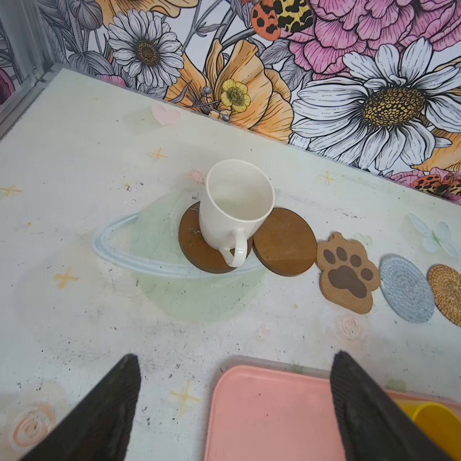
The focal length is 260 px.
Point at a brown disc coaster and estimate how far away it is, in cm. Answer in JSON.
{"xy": [201, 255], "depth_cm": 35.5}
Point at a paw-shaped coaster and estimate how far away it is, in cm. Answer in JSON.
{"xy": [350, 274], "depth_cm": 41.7}
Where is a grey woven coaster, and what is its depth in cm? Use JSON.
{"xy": [406, 289], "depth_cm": 43.7}
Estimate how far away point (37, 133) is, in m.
0.381
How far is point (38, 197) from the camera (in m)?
0.338
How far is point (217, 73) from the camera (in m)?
0.470
